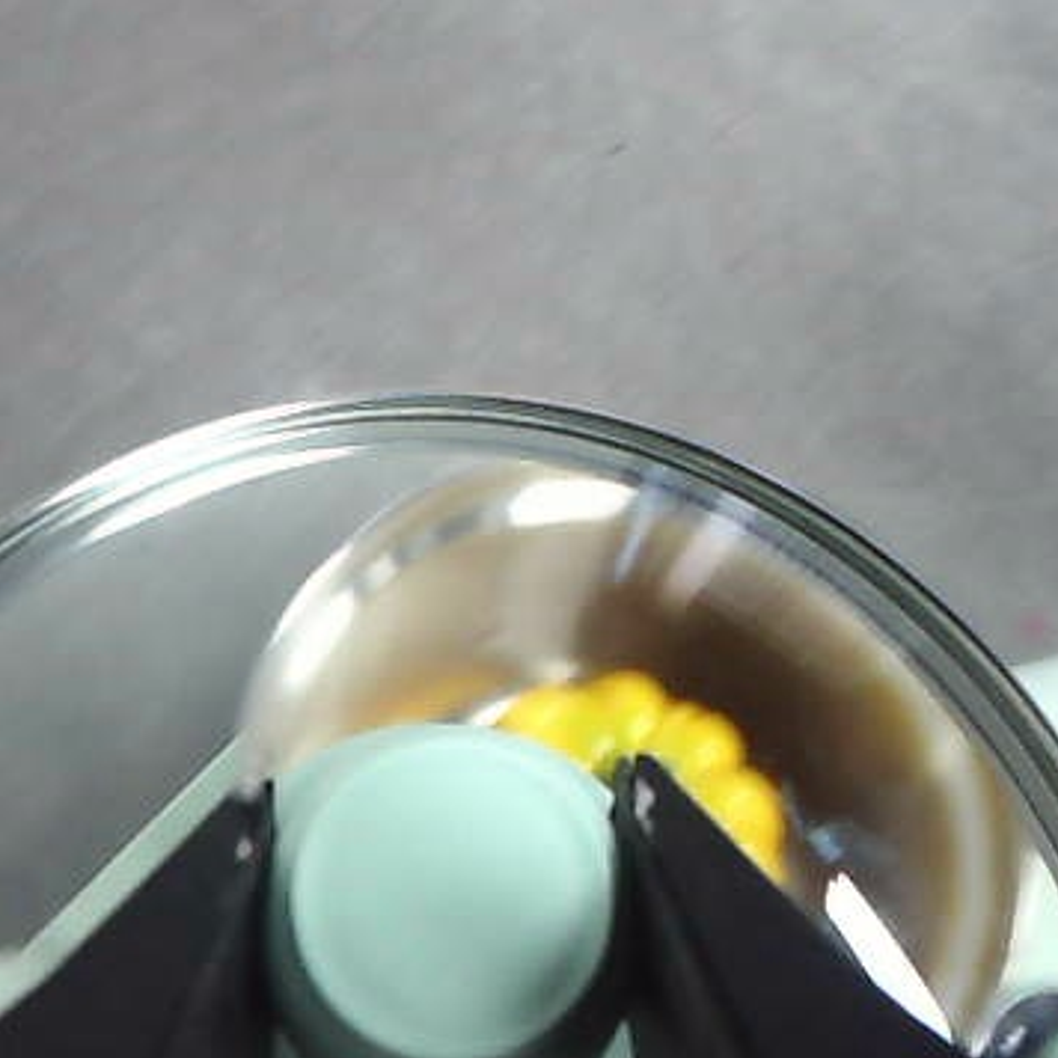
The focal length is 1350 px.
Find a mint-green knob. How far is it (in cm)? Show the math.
Pixel: (441, 904)
Edge pixels: (268, 924), (610, 924)
Size in pixels = 610 - 268 = 342 px
Physical size: about 2.6 cm
Distance from the camera = focal length * physical size / size in pixels = 1350 * 2.6 / 342 = 10.3 cm
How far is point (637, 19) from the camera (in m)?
0.64
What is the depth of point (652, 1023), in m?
0.11
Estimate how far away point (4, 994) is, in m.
0.13
